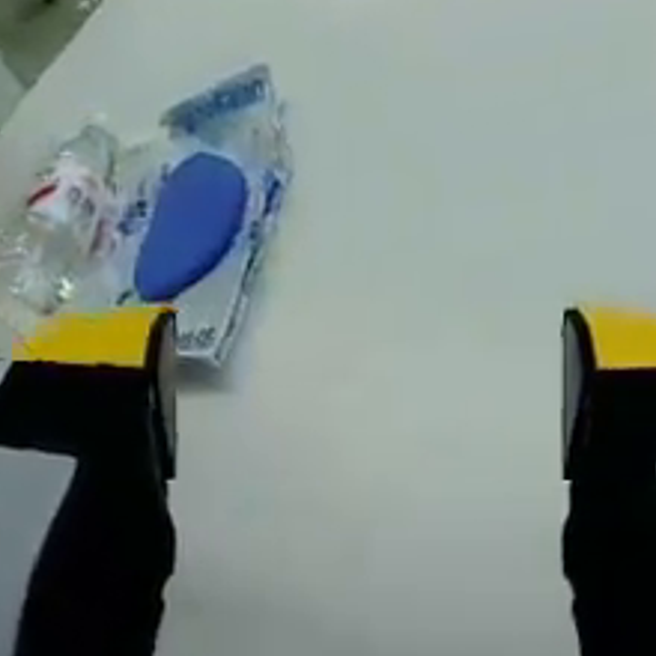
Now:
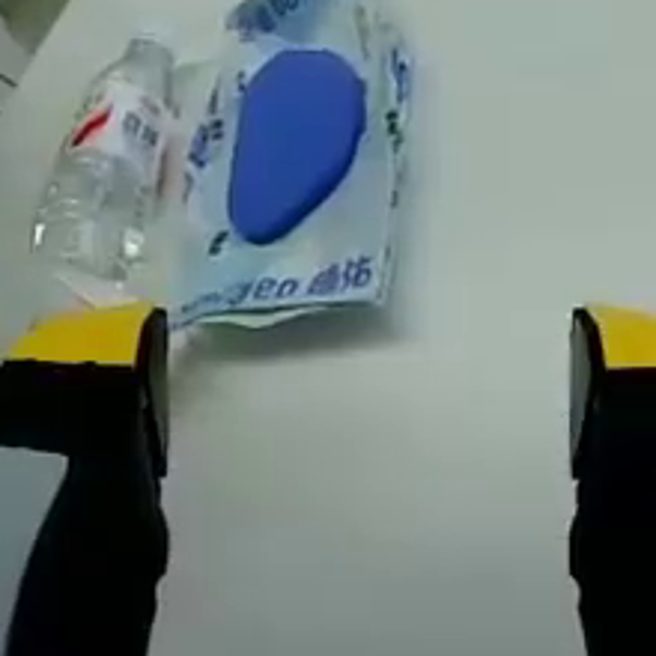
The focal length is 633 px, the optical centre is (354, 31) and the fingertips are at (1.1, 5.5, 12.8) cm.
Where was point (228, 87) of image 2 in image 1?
[154, 176]
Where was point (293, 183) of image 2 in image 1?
[180, 261]
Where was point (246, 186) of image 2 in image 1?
[148, 258]
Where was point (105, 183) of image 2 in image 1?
[48, 240]
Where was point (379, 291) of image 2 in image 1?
[217, 353]
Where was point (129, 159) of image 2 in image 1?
[69, 223]
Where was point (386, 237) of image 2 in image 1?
[231, 313]
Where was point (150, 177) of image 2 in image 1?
[85, 239]
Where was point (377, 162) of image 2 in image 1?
[239, 257]
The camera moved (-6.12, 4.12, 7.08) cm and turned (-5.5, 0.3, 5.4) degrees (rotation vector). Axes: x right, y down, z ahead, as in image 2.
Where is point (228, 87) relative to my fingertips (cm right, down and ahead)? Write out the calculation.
Same point in image 1: (154, 176)
Lens distortion: too large to triangulate
Depth by eye ≈ 35.7 cm
Right of the camera ≈ -7.3 cm
Down from the camera ≈ 3.3 cm
Offset = (right, down, depth) − fingertips = (-7.3, 3.3, 35.7) − (1.1, 5.5, 12.8) = (-8.4, -2.2, 22.9) cm
Between the fingers? no
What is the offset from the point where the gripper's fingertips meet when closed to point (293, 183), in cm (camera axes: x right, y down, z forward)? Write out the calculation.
Same point in image 1: (180, 261)
Lens distortion: too large to triangulate
Depth by eye ≈ 27.1 cm
Right of the camera ≈ -2.7 cm
Down from the camera ≈ 6.7 cm
Offset = (right, down, depth) − fingertips = (-2.7, 6.7, 27.1) − (1.1, 5.5, 12.8) = (-3.8, 1.2, 14.3) cm
Between the fingers? no
